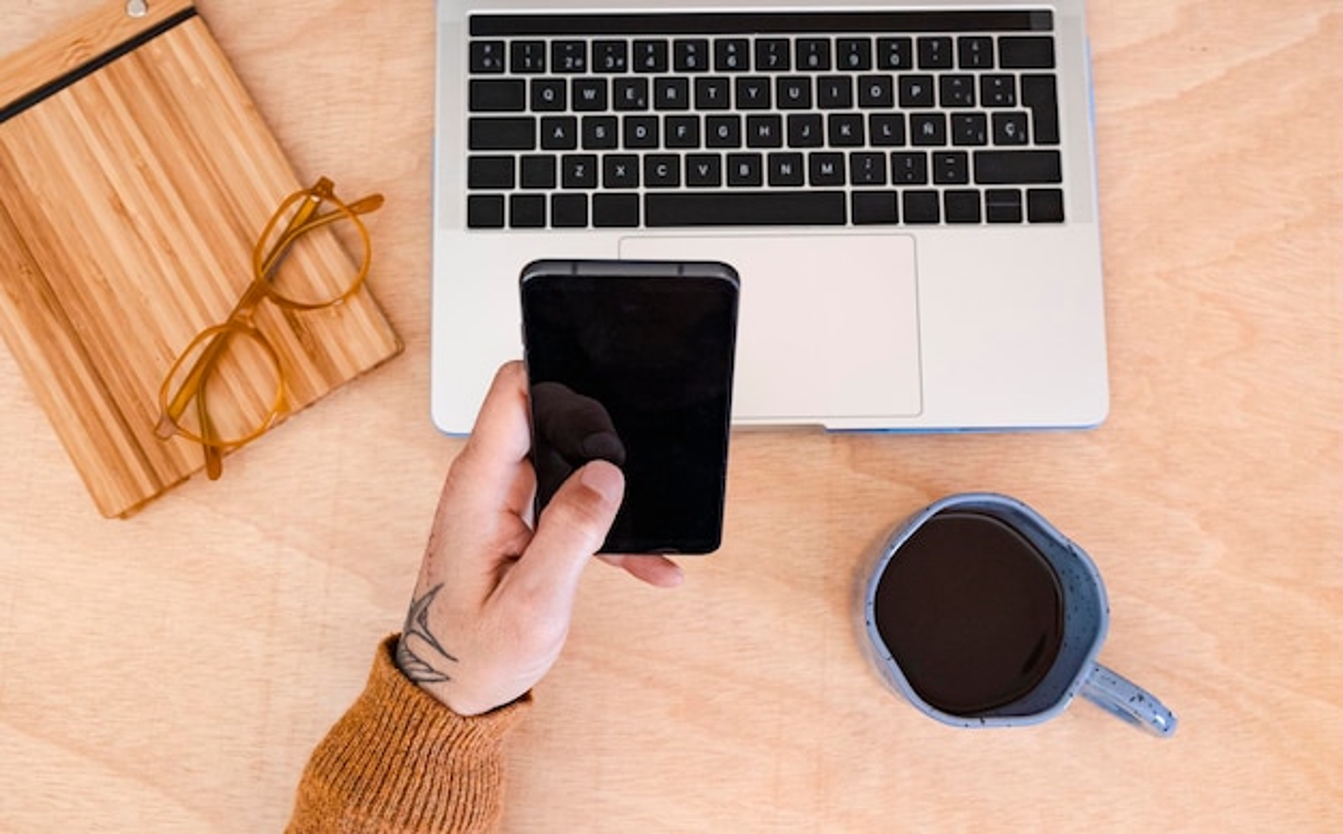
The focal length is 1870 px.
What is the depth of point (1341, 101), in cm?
84.6
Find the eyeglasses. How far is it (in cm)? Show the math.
Pixel: (239, 350)
Endpoints: (192, 440), (340, 200)
Apparent span = √((340 − 192)² + (440 − 200)²) = 282 px
True span ≈ 12.3 cm
Distance from the camera = focal length × true span / apparent span = 1870 × 12.3 / 282 = 81.6 cm
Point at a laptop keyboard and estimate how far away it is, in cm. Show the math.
Pixel: (762, 118)
Endpoints: (470, 123), (1058, 118)
Apparent span = √((1058 − 470)² + (123 − 118)²) = 588 px
True span ≈ 25.8 cm
Distance from the camera = focal length × true span / apparent span = 1870 × 25.8 / 588 = 82.1 cm
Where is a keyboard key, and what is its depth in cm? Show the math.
Pixel: (745, 209)
Endpoints: (644, 209), (846, 206)
Apparent span = √((846 − 644)² + (209 − 206)²) = 202 px
True span ≈ 8.8 cm
Distance from the camera = focal length × true span / apparent span = 1870 × 8.8 / 202 = 81.5 cm
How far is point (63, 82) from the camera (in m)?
0.822
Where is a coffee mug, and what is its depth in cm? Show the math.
Pixel: (994, 618)
Endpoints: (880, 552), (1174, 727)
Apparent span = √((1174 − 880)² + (727 − 552)²) = 342 px
True span ≈ 14.3 cm
Distance from the camera = focal length × true span / apparent span = 1870 × 14.3 / 342 = 78.2 cm
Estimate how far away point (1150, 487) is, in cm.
82.1
